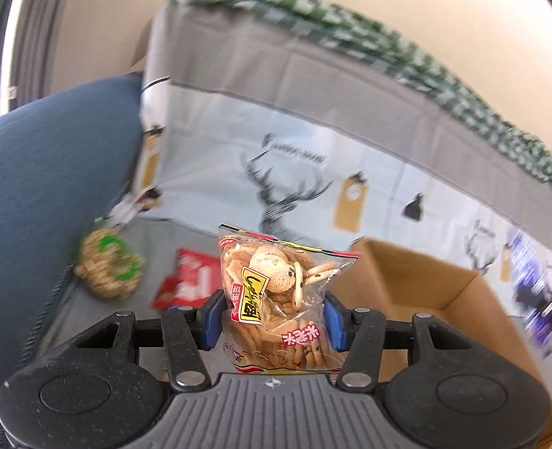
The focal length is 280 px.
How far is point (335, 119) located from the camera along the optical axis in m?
0.556

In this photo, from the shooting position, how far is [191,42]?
0.446m

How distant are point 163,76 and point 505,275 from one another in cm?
107.3

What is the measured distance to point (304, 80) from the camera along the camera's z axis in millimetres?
520

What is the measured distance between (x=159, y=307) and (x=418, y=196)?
60.1 cm

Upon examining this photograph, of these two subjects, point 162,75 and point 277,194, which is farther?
point 277,194

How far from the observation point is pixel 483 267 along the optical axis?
666 millimetres

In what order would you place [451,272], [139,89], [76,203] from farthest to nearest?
[139,89] → [451,272] → [76,203]

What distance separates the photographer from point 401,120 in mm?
568

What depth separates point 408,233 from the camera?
62.8 centimetres

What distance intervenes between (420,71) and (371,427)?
701 millimetres

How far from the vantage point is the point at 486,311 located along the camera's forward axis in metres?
0.369

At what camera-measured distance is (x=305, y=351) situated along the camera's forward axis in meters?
0.124

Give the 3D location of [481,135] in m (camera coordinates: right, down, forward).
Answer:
(0.582, -0.253, 0.613)

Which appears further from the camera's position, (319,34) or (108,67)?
(108,67)

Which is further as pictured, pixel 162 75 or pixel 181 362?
pixel 162 75

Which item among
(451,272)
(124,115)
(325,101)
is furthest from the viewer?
(325,101)

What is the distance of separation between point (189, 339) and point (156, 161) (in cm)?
45.3

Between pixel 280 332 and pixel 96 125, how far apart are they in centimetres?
34.7

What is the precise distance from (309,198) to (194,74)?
34.5cm

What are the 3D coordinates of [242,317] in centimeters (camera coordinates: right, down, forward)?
(-1.5, 4.2, 12.2)

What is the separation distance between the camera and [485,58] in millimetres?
622

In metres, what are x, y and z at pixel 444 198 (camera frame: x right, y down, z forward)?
(0.433, -0.069, 0.632)
